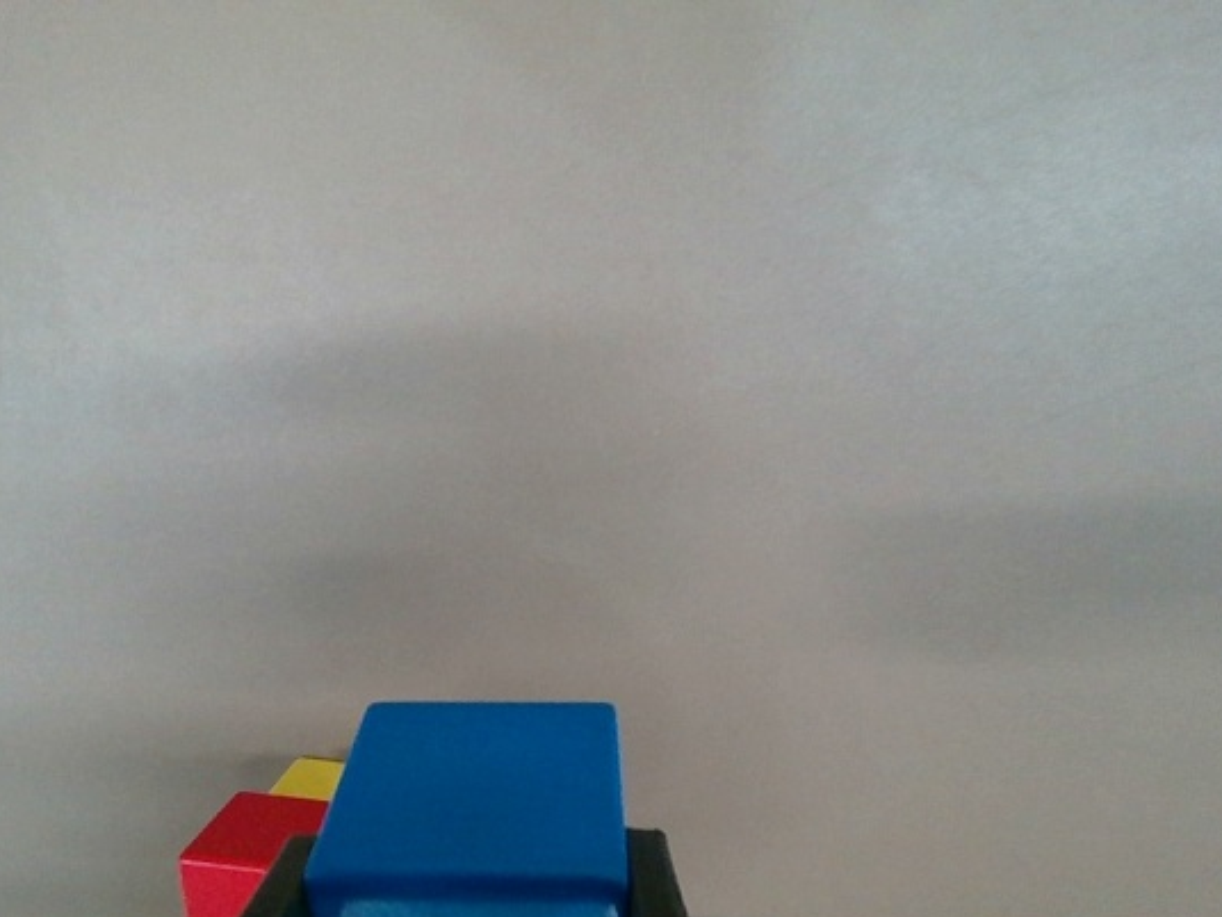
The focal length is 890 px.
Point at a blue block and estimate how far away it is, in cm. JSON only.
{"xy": [468, 865], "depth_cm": 13.4}
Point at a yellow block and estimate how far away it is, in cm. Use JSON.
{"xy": [311, 776], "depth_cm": 41.2}
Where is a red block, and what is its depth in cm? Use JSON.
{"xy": [235, 849], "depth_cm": 33.9}
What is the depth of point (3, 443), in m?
0.41
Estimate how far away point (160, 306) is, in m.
0.38
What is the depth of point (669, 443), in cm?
35.9
